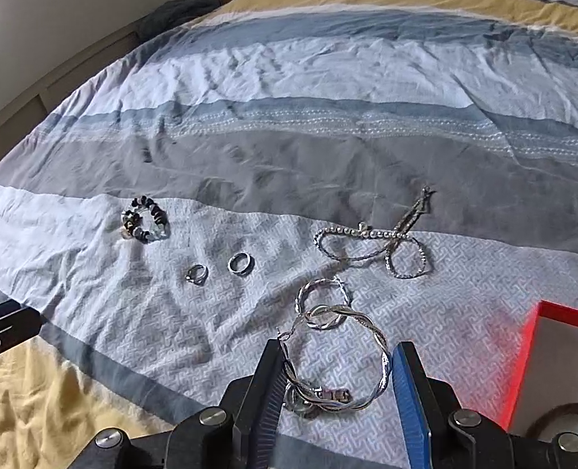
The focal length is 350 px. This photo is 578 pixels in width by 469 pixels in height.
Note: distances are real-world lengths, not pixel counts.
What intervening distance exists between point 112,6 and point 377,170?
191.8 cm

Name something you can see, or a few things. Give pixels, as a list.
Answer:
- large twisted silver bangle [332,363]
- small twisted hoop [323,292]
- beaded bracelet [144,219]
- silver chain necklace [379,242]

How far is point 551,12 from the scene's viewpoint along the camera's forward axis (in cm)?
75.1

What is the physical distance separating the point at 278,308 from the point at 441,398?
18.8cm

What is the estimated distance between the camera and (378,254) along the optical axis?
0.896 ft

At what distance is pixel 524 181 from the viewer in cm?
29.1

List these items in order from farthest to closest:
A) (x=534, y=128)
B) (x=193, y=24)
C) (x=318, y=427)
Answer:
(x=193, y=24) > (x=534, y=128) > (x=318, y=427)

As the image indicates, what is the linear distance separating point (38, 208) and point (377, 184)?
52.6 cm

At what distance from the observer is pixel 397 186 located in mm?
322

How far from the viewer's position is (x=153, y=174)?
437 mm

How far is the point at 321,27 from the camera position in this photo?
2.675ft

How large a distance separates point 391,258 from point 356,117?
0.243m

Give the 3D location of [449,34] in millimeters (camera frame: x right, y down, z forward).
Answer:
(353, -478, 669)

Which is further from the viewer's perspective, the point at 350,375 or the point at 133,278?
the point at 133,278

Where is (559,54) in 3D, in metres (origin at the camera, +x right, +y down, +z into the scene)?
(0.617, -0.453, 0.576)

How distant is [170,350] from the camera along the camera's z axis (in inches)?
10.00

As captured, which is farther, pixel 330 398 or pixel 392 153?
pixel 392 153

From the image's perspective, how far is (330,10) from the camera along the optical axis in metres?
0.970
